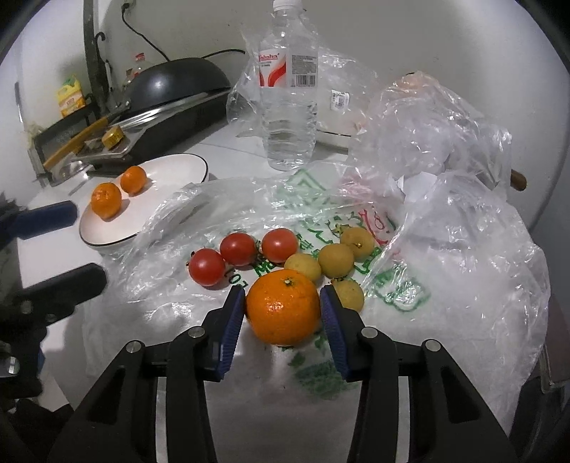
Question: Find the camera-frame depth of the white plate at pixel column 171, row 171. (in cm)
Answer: roughly 27 cm

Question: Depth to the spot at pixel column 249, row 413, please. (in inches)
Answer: roughly 4 in

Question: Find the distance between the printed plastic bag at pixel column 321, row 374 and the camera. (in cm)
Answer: roughly 11 cm

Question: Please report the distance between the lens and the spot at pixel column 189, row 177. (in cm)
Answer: roughly 25 cm

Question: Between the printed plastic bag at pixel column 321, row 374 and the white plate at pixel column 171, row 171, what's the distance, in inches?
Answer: roughly 11 in

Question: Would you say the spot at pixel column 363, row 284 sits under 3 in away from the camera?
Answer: no

